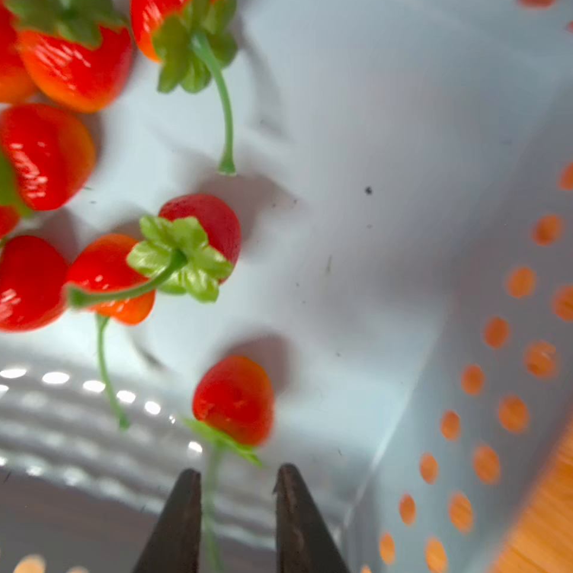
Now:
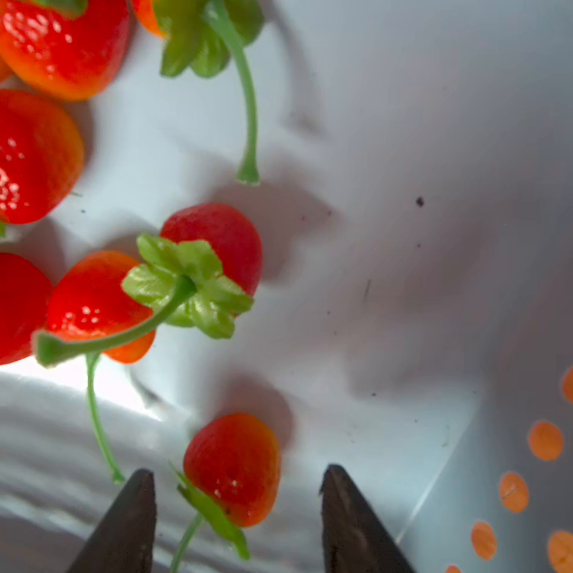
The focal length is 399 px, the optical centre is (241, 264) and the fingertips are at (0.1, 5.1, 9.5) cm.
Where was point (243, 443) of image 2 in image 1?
[245, 375]
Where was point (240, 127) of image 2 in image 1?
[219, 130]
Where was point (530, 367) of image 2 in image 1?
[462, 323]
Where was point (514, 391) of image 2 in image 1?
[451, 344]
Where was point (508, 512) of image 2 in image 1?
[446, 441]
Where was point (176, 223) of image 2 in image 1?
[170, 207]
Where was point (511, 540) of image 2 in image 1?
[448, 462]
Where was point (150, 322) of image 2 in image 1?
[151, 283]
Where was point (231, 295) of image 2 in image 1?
[217, 263]
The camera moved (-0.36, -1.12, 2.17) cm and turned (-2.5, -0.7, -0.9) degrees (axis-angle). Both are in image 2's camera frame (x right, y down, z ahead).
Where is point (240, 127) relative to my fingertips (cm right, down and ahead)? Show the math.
Same point in image 1: (219, 130)
Lens distortion: small, but non-square pixels can throw off triangulation
Estimated depth ≈ 9.6 cm
Right of the camera ≈ 0.0 cm
Down from the camera ≈ -3.1 cm
Offset = (right, down, depth) - fingertips = (0.0, -3.1, 9.6) - (0.1, 5.1, 9.5) = (-0.1, -8.2, 0.1) cm
Is that point where the fingertips would close? no
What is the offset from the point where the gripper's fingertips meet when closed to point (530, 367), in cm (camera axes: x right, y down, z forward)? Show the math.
Same point in image 1: (462, 323)
Lens distortion: small
Without the rotation = (462, 323) rotated by (2.5, 0.7, 0.9) degrees = (466, 309)
Disparity in x = 466 - 530 = -64 px
Pixels from centre = 466 - 241 = 225 px
Depth = (focal length * move right - pixels from centre * move ahead) / disparity = (399 * (-0.36) - 225 * 2.17) / (-64) = (-143.64 - 488.25) / (-64) = -631.89 / (-64) = 9.9 cm
Right of the camera ≈ 7.2 cm
Down from the camera ≈ 2.4 cm
Offset = (right, down, depth) - fingertips = (7.2, 2.4, 9.9) - (0.1, 5.1, 9.5) = (7.1, -2.7, 0.4) cm
Is that point where the fingertips would close? no
